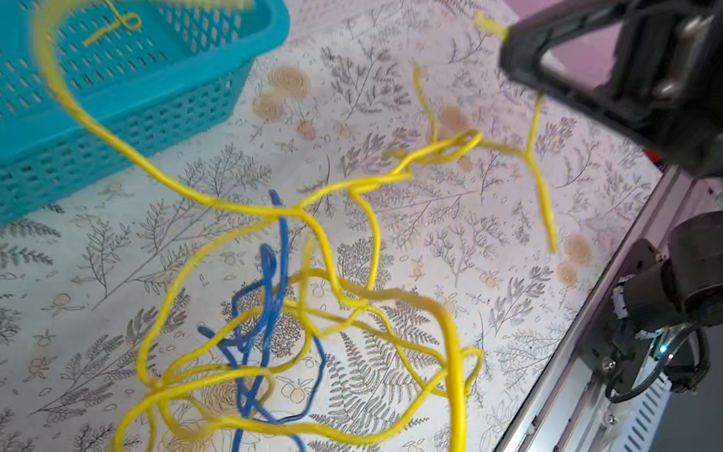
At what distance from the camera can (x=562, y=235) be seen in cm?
45.1

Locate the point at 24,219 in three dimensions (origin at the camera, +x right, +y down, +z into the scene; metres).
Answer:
(-0.228, 0.000, 0.323)

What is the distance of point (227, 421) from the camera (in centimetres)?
28.3

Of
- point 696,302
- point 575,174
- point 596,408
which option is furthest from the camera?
point 575,174

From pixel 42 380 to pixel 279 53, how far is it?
0.33 meters

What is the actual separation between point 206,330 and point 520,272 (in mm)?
298

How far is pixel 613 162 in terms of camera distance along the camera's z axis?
53.9 cm

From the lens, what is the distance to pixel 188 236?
34.5cm

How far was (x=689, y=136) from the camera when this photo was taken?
0.16 metres

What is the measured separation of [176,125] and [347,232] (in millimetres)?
149

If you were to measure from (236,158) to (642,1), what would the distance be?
31.7 centimetres

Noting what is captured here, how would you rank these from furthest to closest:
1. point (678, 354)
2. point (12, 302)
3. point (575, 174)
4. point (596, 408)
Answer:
1. point (575, 174)
2. point (678, 354)
3. point (596, 408)
4. point (12, 302)

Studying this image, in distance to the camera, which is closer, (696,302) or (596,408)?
(696,302)

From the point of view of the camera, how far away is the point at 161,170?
1.193 ft

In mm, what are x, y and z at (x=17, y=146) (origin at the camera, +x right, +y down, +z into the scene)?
(-166, -33, 237)

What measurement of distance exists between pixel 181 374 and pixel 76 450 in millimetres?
68

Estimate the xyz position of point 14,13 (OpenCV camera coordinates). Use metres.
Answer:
(-0.266, -0.150, 0.396)

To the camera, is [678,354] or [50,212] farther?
[678,354]

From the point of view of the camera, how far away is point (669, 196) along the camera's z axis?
21.15 inches

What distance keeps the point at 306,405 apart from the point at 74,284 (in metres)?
0.18

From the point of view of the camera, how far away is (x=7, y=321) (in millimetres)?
290

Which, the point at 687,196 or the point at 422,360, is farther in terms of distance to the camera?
the point at 687,196

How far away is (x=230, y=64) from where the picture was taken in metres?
0.30
